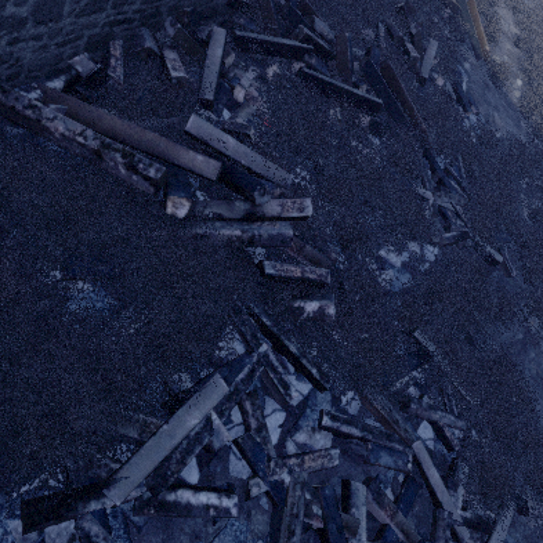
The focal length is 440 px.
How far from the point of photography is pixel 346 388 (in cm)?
517

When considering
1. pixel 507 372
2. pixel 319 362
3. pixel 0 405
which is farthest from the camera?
pixel 507 372

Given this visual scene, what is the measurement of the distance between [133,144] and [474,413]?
18.3ft

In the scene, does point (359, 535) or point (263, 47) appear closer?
point (359, 535)

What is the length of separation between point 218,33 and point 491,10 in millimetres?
12822

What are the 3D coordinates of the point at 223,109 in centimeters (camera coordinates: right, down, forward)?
(-64, -215, 619)

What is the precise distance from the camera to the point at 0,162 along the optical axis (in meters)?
4.14

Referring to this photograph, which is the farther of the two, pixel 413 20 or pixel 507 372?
pixel 413 20

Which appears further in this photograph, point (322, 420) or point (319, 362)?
point (319, 362)

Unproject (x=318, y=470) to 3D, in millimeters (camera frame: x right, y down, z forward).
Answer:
(506, 2129, 4533)

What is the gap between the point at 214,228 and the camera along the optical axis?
4.84 m

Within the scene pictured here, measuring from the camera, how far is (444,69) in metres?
10.7

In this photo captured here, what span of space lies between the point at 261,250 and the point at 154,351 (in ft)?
6.42

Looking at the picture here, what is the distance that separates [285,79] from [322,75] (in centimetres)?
69

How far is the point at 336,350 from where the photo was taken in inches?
202

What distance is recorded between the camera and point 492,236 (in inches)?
336

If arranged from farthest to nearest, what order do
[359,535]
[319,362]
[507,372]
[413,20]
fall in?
[413,20] > [507,372] > [319,362] > [359,535]

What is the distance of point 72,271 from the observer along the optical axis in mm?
4114

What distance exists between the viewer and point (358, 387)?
17.3 feet

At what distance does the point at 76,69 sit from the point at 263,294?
3.08 meters

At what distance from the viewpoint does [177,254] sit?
14.6ft

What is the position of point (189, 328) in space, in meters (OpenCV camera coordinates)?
(-0.80, 0.58, 4.39)

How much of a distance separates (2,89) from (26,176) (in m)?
1.06
